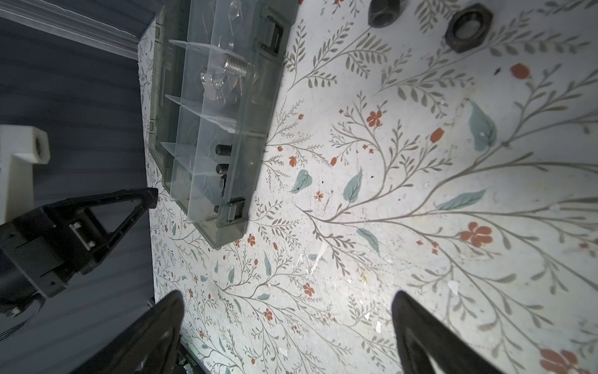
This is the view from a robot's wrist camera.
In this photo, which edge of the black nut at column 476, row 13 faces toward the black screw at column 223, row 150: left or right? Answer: left
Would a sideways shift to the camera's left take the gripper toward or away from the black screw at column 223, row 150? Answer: toward
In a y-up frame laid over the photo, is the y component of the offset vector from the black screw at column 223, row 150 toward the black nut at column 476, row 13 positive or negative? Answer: positive
